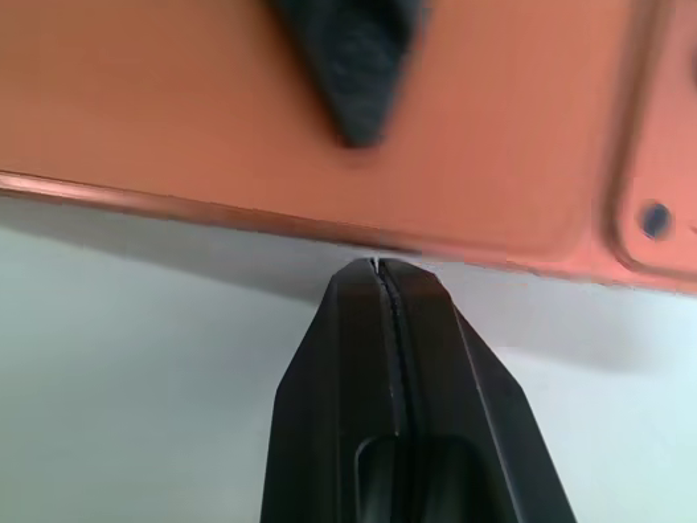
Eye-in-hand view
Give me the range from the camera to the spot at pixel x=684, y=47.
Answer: 4.1 in.
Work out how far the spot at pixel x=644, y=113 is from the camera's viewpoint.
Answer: 4.1 in.
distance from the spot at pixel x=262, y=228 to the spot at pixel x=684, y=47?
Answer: 3.6 in.
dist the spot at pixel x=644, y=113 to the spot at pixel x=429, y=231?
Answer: 2.0 in.
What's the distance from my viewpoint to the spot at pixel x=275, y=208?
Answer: 3.5 in.
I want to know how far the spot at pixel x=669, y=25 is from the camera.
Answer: 4.0 in.
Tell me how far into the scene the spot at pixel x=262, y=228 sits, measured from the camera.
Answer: 3.5 in.
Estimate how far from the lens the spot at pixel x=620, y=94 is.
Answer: 4.1 in.
